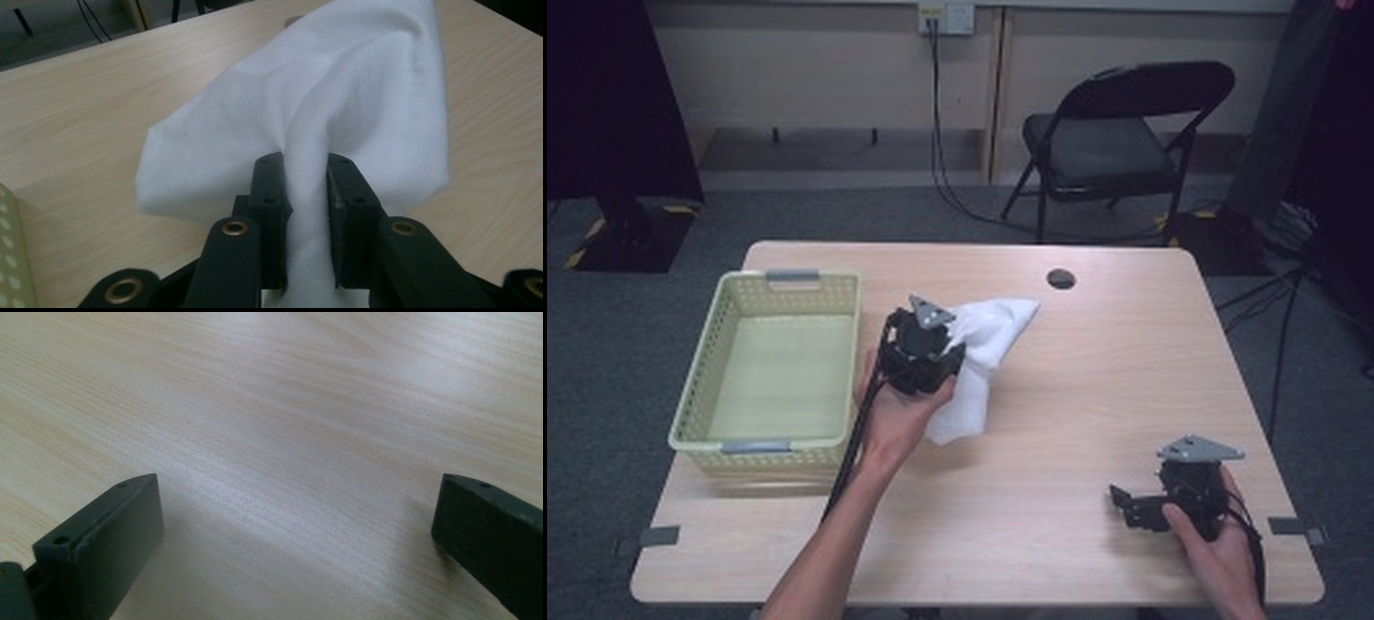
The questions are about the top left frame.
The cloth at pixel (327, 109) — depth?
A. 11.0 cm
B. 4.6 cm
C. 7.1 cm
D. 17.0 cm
A. 11.0 cm

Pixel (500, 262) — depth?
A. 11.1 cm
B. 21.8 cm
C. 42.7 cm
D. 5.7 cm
B. 21.8 cm

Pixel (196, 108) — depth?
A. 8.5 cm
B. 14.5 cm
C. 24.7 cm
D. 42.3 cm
B. 14.5 cm

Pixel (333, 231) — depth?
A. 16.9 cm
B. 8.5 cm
B. 8.5 cm

